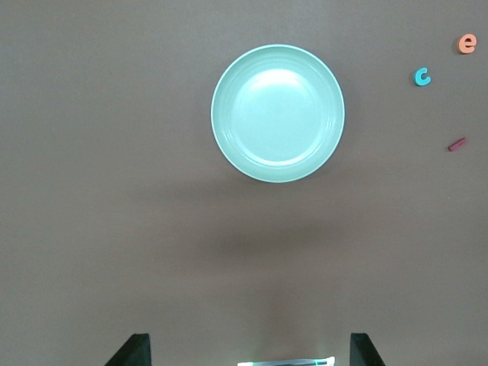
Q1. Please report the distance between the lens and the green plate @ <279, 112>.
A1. I'd say 51.5 cm.

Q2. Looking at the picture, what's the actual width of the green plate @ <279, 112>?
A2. It's about 19.8 cm across.

